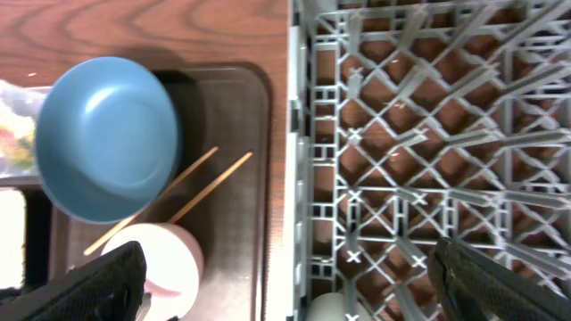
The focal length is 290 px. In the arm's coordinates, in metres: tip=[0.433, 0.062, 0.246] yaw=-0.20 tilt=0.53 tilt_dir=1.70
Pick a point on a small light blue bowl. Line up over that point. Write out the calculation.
Small light blue bowl: at (108, 129)
Going straight down, the gripper lands at: (323, 204)
Offset right in the picture ≈ -0.295 m
Offset up in the picture ≈ 0.095 m
Picture right, in the arm's axes = (cos(yaw), sin(yaw)) = (cos(-0.20), sin(-0.20)) = (0.980, -0.199)
Picture up, in the arm's axes = (-sin(yaw), cos(yaw)) = (0.199, 0.980)
Move = offset right · picture right + offset up · picture up = -0.295 · (0.980, -0.199) + 0.095 · (0.199, 0.980) = (-0.270, 0.152) m
Target = tip + move = (0.433, 0.062) + (-0.270, 0.152) = (0.163, 0.214) m
Distance to move = √((-0.270)² + 0.152²) = 0.310 m
Lined up to begin with (within 0.02 m)? 0.310 ≥ 0.02, so no
